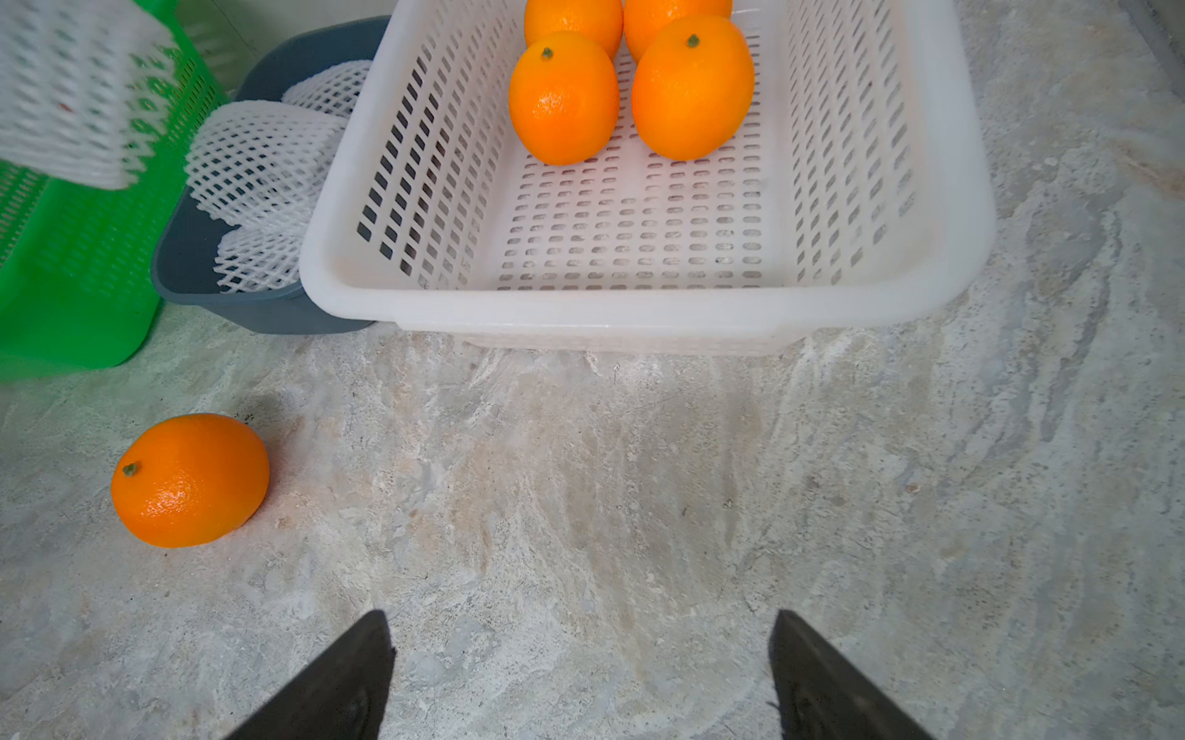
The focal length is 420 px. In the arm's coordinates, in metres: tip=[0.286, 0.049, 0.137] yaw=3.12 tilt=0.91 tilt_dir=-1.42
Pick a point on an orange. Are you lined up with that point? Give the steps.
Orange: pixel (191, 473)
Where the gripper would land if it went straight down: (631, 612)
Gap right in the picture ≈ -0.242 m
Gap up in the picture ≈ 0.064 m
Picture right, in the arm's axes = (cos(yaw), sin(yaw)) = (cos(3.12), sin(3.12)) = (-1.000, 0.022)
Picture up, in the arm's axes = (-sin(yaw), cos(yaw)) = (-0.022, -1.000)
Move = gap right * picture right + gap up * picture up = -0.242 * (-1.000, 0.022) + 0.064 * (-0.022, -1.000) = (0.241, -0.069) m
Goal = tip + move = (0.286, 0.049) + (0.241, -0.069) = (0.527, -0.020) m
Length of the move = sqrt(0.241^2 + (-0.069)^2) = 0.251 m
Lined up (within 0.02 m)? 0.251 >= 0.02, so no
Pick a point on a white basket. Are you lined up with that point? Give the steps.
White basket: pixel (837, 214)
Where the gripper would land if it went straight down: (631, 612)
Gap right in the picture ≈ 0.114 m
Gap up in the picture ≈ 0.166 m
Picture right, in the arm's axes = (cos(yaw), sin(yaw)) = (cos(3.12), sin(3.12)) = (-1.000, 0.022)
Picture up, in the arm's axes = (-sin(yaw), cos(yaw)) = (-0.022, -1.000)
Move = gap right * picture right + gap up * picture up = 0.114 * (-1.000, 0.022) + 0.166 * (-0.022, -1.000) = (-0.118, -0.163) m
Goal = tip + move = (0.286, 0.049) + (-0.118, -0.163) = (0.168, -0.114) m
Length of the move = sqrt((-0.118)^2 + (-0.163)^2) = 0.201 m
Lined up (within 0.02 m)? 0.201 >= 0.02, so no
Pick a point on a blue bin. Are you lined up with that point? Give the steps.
Blue bin: pixel (269, 312)
Where the gripper would land if it went straight down: (631, 612)
Gap right in the picture ≈ -0.227 m
Gap up in the picture ≈ 0.164 m
Picture right, in the arm's axes = (cos(yaw), sin(yaw)) = (cos(3.12), sin(3.12)) = (-1.000, 0.022)
Picture up, in the arm's axes = (-sin(yaw), cos(yaw)) = (-0.022, -1.000)
Move = gap right * picture right + gap up * picture up = -0.227 * (-1.000, 0.022) + 0.164 * (-0.022, -1.000) = (0.223, -0.169) m
Goal = tip + move = (0.286, 0.049) + (0.223, -0.169) = (0.509, -0.120) m
Length of the move = sqrt(0.223^2 + (-0.169)^2) = 0.280 m
Lined up (within 0.02 m)? 0.280 >= 0.02, so no
